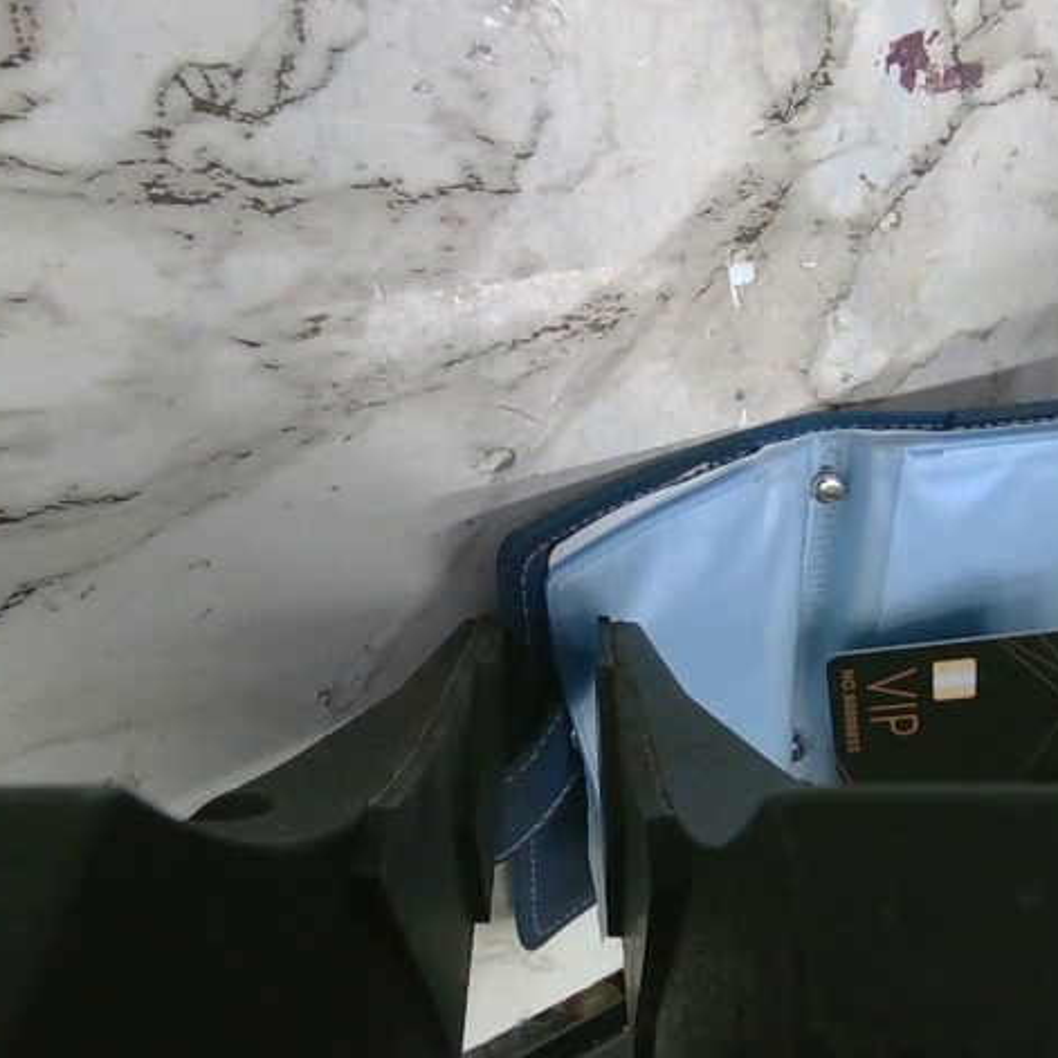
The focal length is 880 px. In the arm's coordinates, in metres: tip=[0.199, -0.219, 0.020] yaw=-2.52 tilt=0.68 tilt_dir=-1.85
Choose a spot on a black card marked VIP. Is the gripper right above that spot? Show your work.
Black card marked VIP: at (964, 704)
Where the gripper would land: (551, 641)
Gap right in the picture ≈ 0.088 m
Gap up in the picture ≈ -0.036 m
Picture right, in the arm's axes = (cos(yaw), sin(yaw)) = (cos(-2.52), sin(-2.52)) = (-0.813, -0.582)
Picture up, in the arm's axes = (-sin(yaw), cos(yaw)) = (0.582, -0.813)
Move = gap right * picture right + gap up * picture up = 0.088 * (-0.813, -0.582) + (-0.036) * (0.582, -0.813) = (-0.092, -0.022) m
Goal = tip + move = (0.199, -0.219) + (-0.092, -0.022) = (0.107, -0.241) m
Distance to move = sqrt((-0.092)^2 + (-0.022)^2) = 0.095 m
Lined up (within 0.02 m)? 0.095 >= 0.02, so no
